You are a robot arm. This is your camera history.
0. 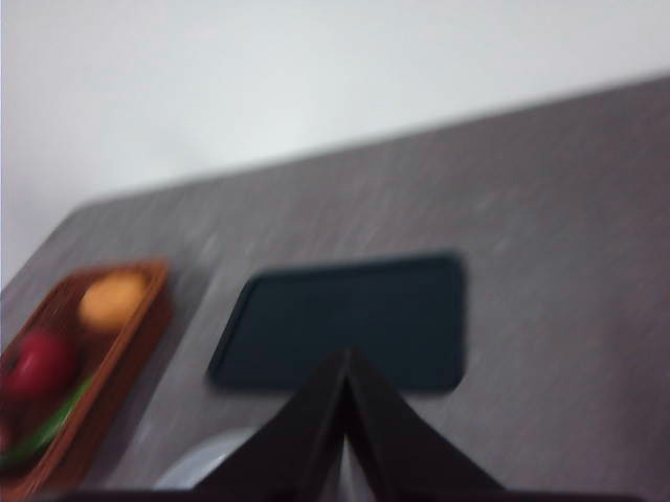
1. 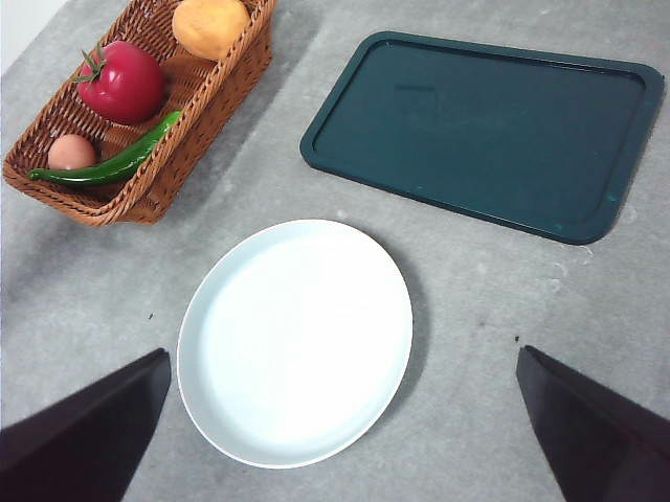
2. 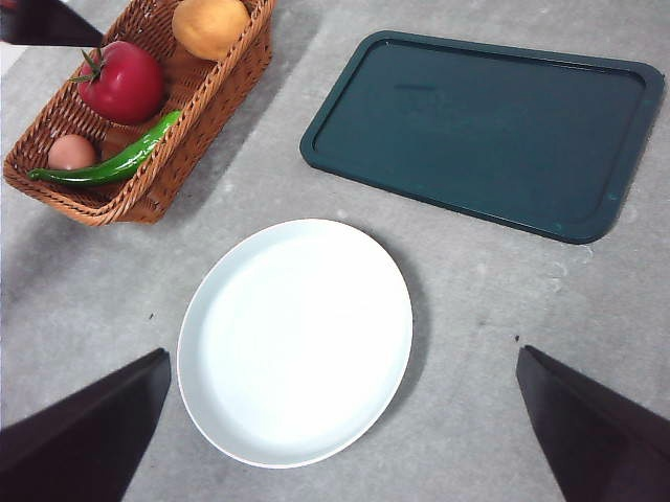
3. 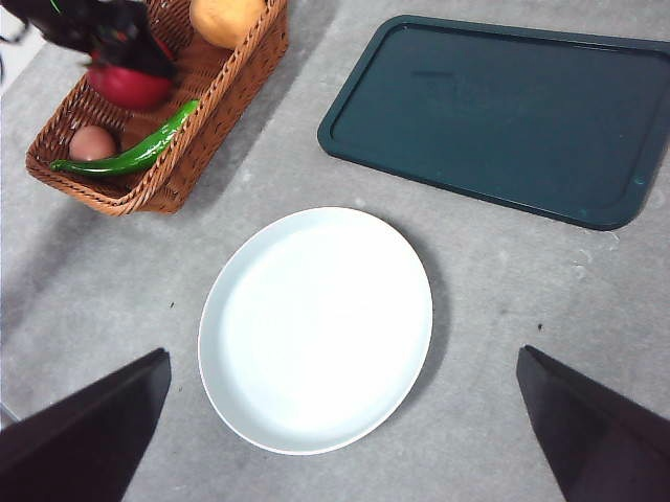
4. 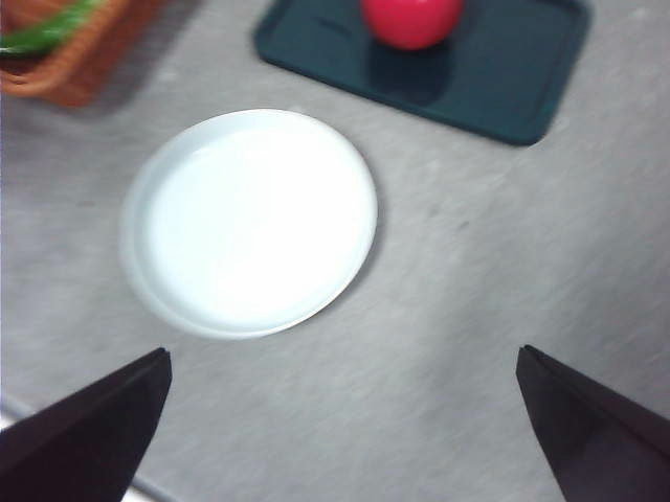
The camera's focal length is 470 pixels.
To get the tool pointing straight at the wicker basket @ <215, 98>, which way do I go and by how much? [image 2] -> 12.3 cm to the left; 4.3 cm up
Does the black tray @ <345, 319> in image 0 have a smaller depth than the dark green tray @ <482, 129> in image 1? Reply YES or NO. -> NO
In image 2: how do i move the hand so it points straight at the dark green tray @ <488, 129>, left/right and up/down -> 11.8 cm to the right; 2.3 cm up
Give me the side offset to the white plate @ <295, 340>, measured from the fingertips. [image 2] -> 3.7 cm to the left
